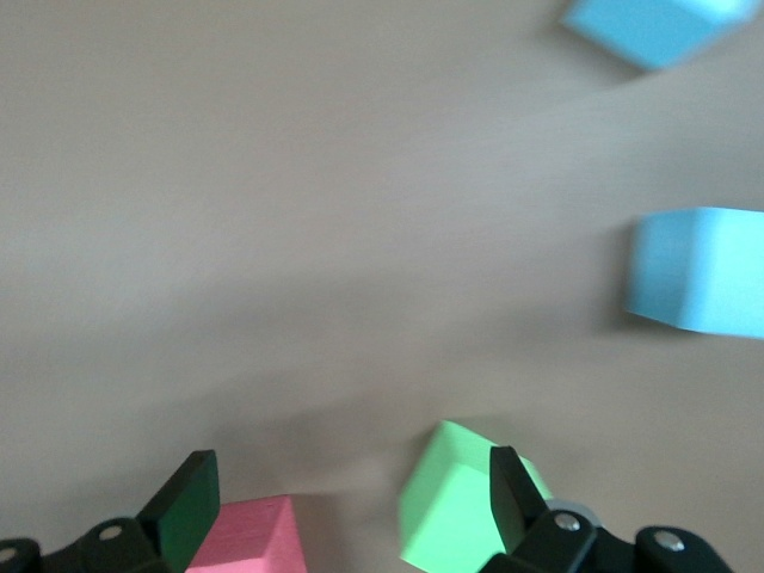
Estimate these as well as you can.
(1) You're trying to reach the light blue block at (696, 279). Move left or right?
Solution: Right.
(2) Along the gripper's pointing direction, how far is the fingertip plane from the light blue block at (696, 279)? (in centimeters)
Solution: About 6.4cm.
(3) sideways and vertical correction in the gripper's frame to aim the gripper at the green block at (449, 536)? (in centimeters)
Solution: 4.5cm to the right, 7.8cm down.
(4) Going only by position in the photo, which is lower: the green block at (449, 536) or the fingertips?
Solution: The green block at (449, 536).
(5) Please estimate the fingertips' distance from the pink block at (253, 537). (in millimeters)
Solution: About 139mm.
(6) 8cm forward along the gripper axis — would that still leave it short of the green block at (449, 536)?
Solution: No.
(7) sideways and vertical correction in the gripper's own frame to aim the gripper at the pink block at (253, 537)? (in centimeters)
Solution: 6.2cm to the left, 9.1cm down.
